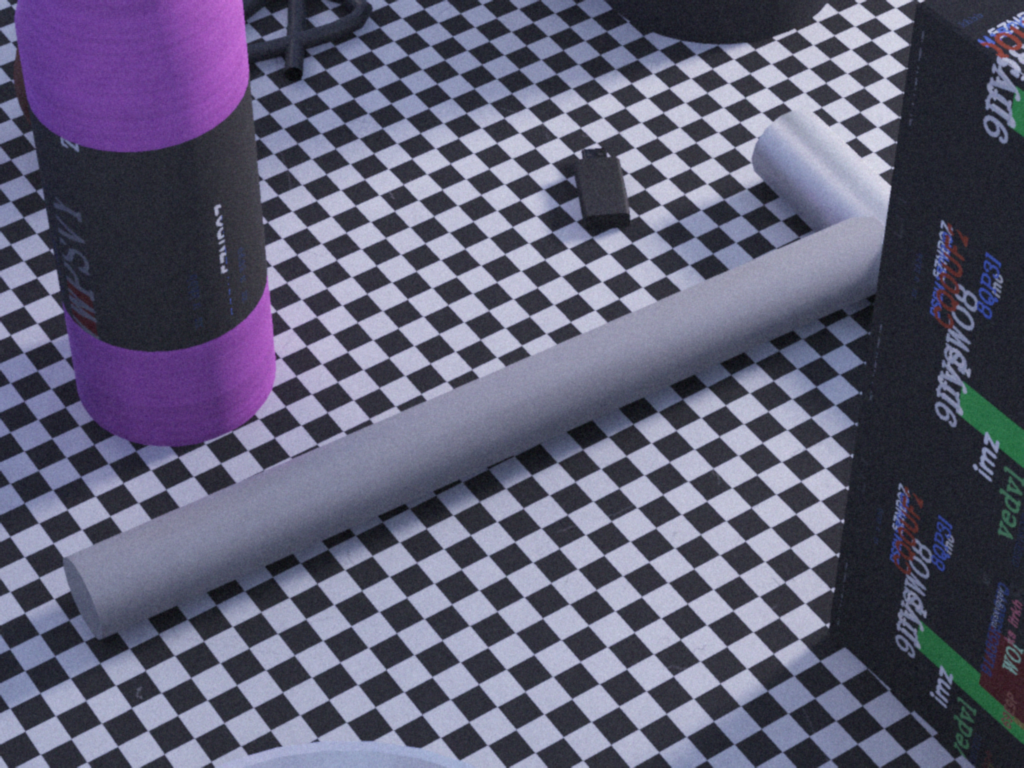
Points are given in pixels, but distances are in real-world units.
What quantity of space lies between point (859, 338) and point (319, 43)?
22.1cm

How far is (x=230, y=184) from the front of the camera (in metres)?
0.72

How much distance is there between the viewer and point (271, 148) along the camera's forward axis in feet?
2.85

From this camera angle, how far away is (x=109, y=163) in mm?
697

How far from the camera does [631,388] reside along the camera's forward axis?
2.535 feet

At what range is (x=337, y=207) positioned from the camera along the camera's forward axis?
2.784 ft

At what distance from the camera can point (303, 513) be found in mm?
732

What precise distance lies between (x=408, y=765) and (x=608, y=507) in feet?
0.39

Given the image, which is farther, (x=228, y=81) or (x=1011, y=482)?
(x=228, y=81)

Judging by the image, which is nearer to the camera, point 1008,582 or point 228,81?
point 1008,582

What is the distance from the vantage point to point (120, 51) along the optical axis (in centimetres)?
67.3

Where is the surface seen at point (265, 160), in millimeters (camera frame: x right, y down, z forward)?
(-81, -73, 864)

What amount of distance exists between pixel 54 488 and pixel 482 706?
14.7cm

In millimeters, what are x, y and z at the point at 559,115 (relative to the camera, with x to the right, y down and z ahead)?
(16, -89, 880)

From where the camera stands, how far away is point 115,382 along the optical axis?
2.498 feet

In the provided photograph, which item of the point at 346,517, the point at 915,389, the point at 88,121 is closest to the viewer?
the point at 915,389

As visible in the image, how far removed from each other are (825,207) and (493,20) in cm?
15.8
